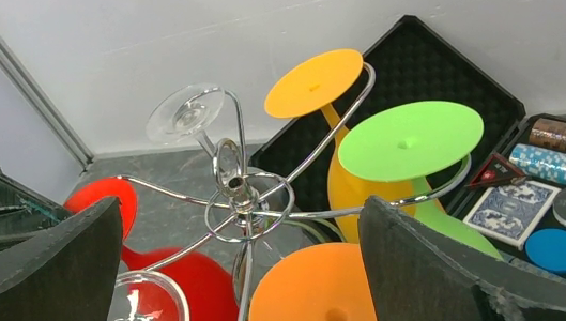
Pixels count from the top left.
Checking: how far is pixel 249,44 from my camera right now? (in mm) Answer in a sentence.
From the viewpoint of this photo, pixel 249,44 is 769 millimetres away.
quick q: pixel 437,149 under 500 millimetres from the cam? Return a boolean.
True
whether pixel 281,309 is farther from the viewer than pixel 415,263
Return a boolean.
True
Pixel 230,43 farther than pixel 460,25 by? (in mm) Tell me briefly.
The extra depth of pixel 230,43 over pixel 460,25 is 118 millimetres.
